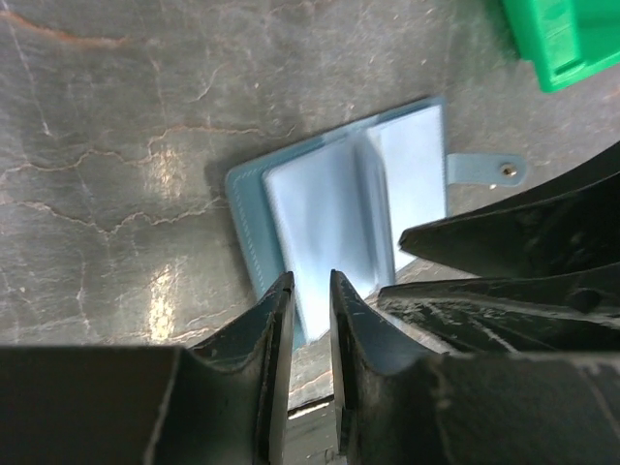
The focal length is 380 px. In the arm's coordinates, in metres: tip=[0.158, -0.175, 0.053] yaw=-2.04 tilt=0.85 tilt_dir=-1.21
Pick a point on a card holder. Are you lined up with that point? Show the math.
Card holder: at (247, 223)
Going straight down, the gripper lands at: (251, 252)
Error right in the picture ≈ -0.001 m
Error up in the picture ≈ 0.014 m
Picture right, in the arm's axes = (cos(yaw), sin(yaw)) = (cos(-2.04), sin(-2.04)) = (-0.452, -0.892)
Picture up, in the arm's axes = (-sin(yaw), cos(yaw)) = (0.892, -0.452)
Move = error right × picture right + error up × picture up = -0.001 × (-0.452, -0.892) + 0.014 × (0.892, -0.452) = (0.013, -0.005) m
New position = tip + move = (0.158, -0.175) + (0.013, -0.005) = (0.171, -0.180) m
Length of the move = √(0.013² + (-0.005)²) = 0.014 m
Lined up (within 0.02 m)? 0.014 < 0.02, so yes
